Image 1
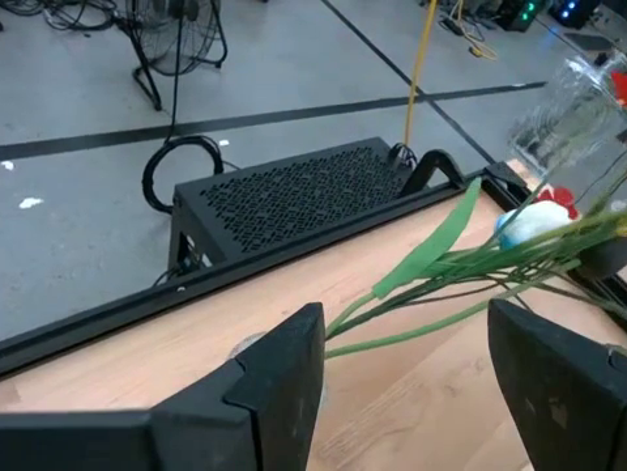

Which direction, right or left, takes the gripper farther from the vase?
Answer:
Left
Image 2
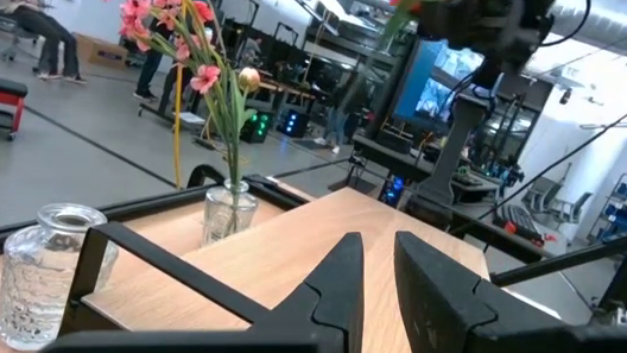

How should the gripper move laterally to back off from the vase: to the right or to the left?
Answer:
Right
